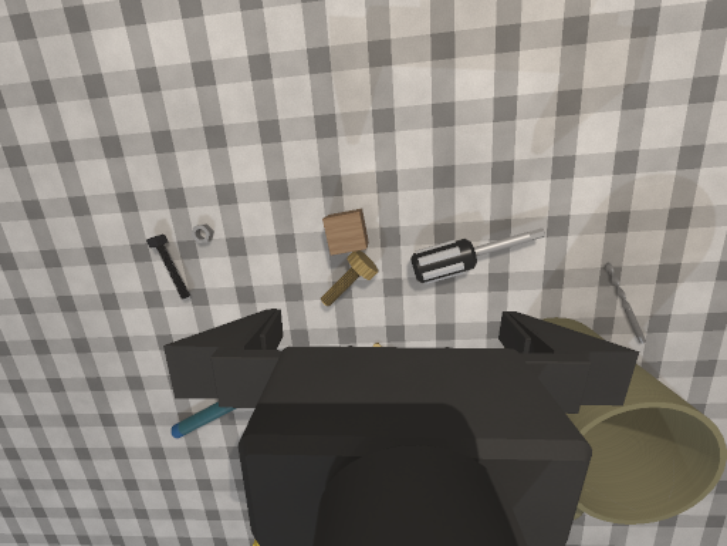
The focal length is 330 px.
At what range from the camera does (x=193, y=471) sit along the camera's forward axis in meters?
0.323

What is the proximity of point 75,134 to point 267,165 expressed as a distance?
142 mm

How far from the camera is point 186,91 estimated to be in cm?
22.4

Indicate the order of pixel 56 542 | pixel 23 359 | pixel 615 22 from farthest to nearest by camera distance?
pixel 56 542 → pixel 23 359 → pixel 615 22

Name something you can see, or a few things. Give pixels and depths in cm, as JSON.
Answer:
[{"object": "bolt", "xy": [357, 269], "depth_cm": 22.7}, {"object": "marker", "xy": [199, 420], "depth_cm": 28.8}, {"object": "screwdriver", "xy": [460, 256], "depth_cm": 22.0}, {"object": "mug", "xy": [646, 451], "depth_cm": 20.3}, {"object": "block", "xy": [345, 232], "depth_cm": 21.9}, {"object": "nut", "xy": [199, 236], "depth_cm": 25.0}]

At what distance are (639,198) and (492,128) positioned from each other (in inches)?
4.42

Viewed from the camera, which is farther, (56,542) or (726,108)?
(56,542)

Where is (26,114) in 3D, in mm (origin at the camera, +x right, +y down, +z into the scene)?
(-244, -114, 237)

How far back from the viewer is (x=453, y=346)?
0.264 meters

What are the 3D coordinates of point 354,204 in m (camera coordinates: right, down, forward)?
(-0.007, -0.050, 0.238)

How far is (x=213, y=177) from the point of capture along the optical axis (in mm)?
240

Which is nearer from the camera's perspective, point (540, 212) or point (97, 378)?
point (540, 212)

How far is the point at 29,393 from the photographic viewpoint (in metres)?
0.310

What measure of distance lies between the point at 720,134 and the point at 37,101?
1.516ft

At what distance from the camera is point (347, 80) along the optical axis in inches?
8.48

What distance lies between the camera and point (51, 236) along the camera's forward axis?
26.2 centimetres

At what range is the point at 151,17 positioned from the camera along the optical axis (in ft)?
0.700

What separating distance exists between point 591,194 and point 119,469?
19.11 inches
